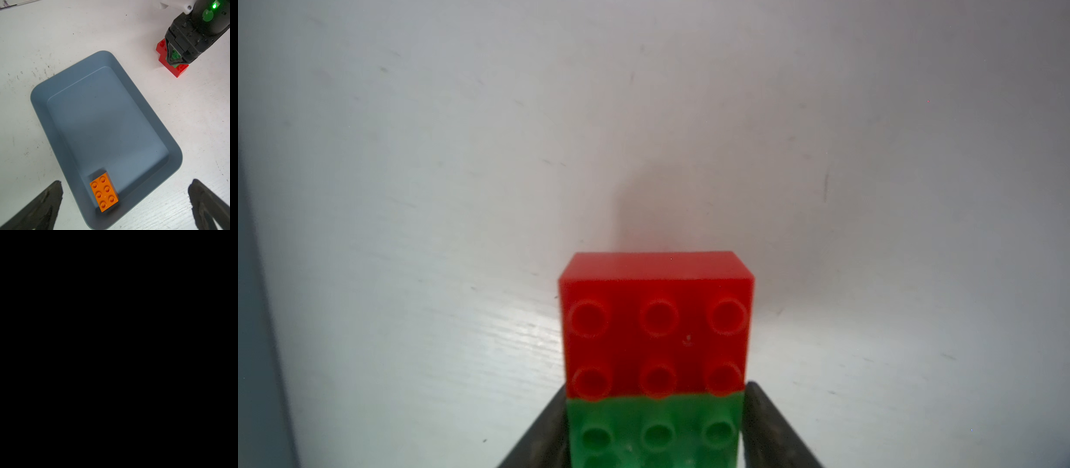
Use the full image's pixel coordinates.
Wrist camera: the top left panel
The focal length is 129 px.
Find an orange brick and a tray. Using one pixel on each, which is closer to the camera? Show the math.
Orange brick: pixel (103, 192), depth ≈ 22.0 cm
Tray: pixel (175, 153), depth ≈ 24.7 cm
Compare the depths: 22.0 < 24.7
Answer: orange brick
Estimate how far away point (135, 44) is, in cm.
34.2
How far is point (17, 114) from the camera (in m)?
0.282
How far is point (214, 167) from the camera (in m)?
0.254
